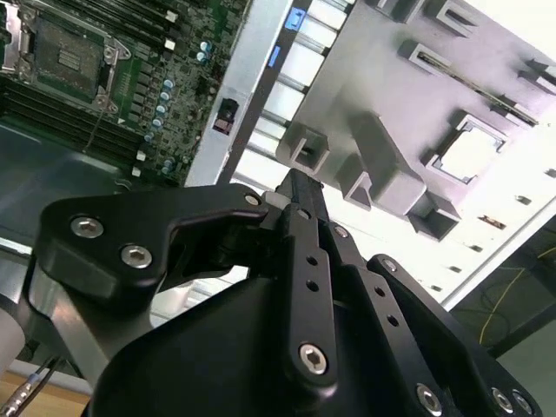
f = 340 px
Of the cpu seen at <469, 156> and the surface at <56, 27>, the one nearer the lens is the surface at <56, 27>.
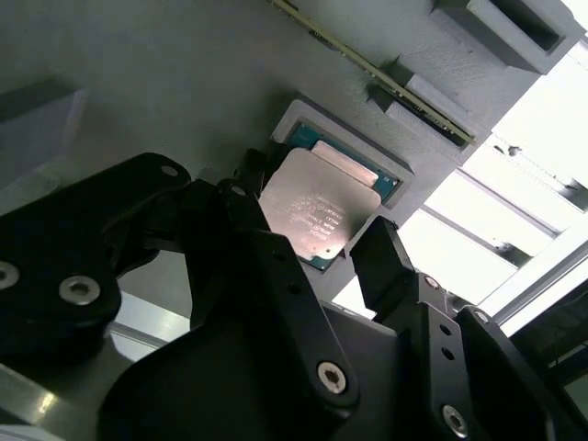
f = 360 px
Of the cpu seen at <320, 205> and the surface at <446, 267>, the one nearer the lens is the cpu seen at <320, 205>.
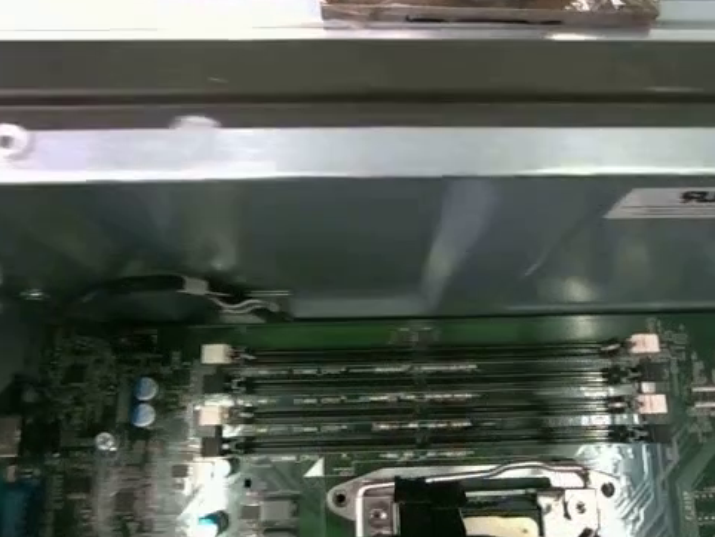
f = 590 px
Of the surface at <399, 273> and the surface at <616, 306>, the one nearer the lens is the surface at <399, 273>.
